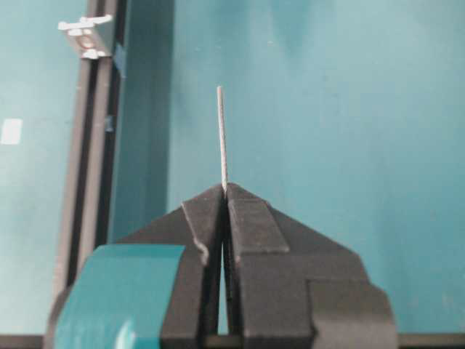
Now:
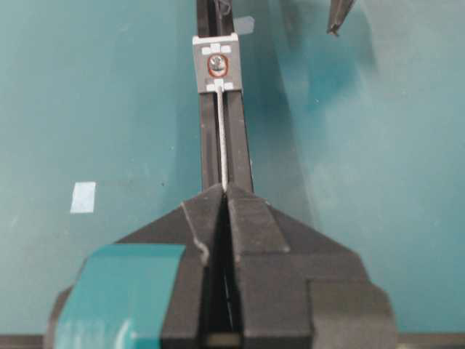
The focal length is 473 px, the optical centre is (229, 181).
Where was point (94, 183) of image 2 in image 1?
[20, 120]
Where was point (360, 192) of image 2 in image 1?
[209, 132]
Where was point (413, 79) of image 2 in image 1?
[279, 29]
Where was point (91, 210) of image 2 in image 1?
[18, 142]
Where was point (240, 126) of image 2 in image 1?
[104, 89]
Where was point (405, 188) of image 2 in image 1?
[243, 130]
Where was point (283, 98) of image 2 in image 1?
[168, 46]
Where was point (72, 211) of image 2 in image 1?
[2, 142]
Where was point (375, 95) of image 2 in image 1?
[243, 45]
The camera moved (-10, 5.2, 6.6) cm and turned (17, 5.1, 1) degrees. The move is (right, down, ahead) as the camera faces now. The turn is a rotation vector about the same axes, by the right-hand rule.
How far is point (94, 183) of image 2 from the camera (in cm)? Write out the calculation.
Same point in image 1: (20, 120)
Lens distortion: small
Without the rotation = (20, 120) rotated by (-17, -5.1, -1) degrees = (-34, 266)
Disparity in x = -34 - 94 = -128 px
Pixels from centre = -34 - 229 = -263 px
Depth = (focal length * move right - pixels from centre * move ahead) / disparity = (473 * (-10) - (-263) * 6.6) / (-128) = (-4730 - (-1735.8)) / (-128) = -2994.2 / (-128) = 23.4 cm
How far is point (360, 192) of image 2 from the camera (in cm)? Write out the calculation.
Same point in image 1: (209, 132)
Lens distortion: small
Without the rotation = (209, 132) rotated by (-17, -5.1, -1) degrees = (166, 275)
Disparity in x = 166 - 360 = -194 px
Pixels from centre = 166 - 229 = -63 px
Depth = (focal length * move right - pixels from centre * move ahead) / disparity = (473 * (-10) - (-63) * 6.6) / (-194) = (-4730 - (-415.8)) / (-194) = -4314.2 / (-194) = 22.2 cm
